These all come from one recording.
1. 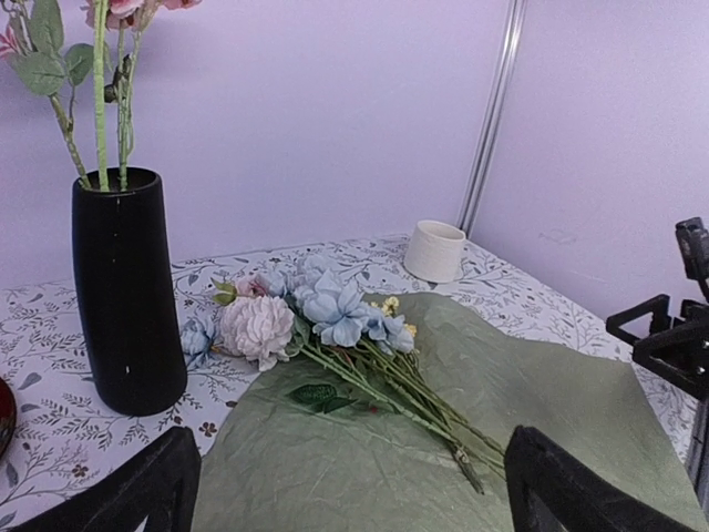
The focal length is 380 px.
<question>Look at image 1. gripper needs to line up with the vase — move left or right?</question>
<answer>Left.</answer>
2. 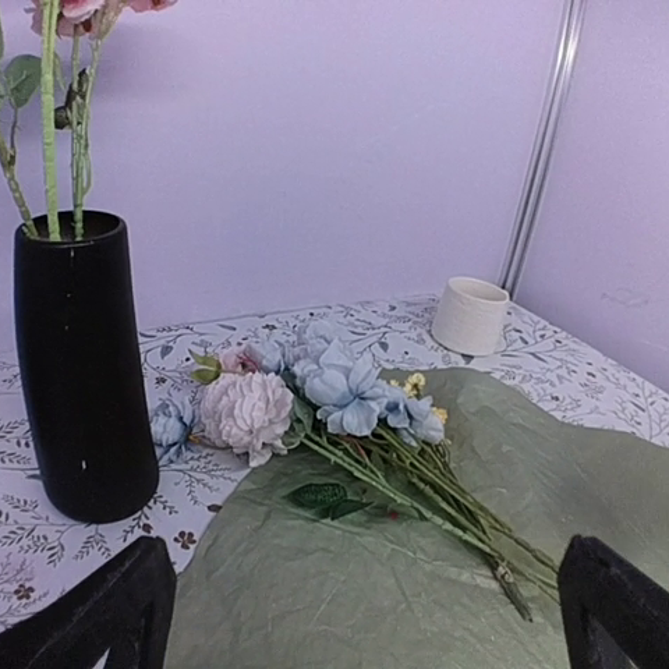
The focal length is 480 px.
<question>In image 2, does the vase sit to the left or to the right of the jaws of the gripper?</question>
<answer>Left.</answer>
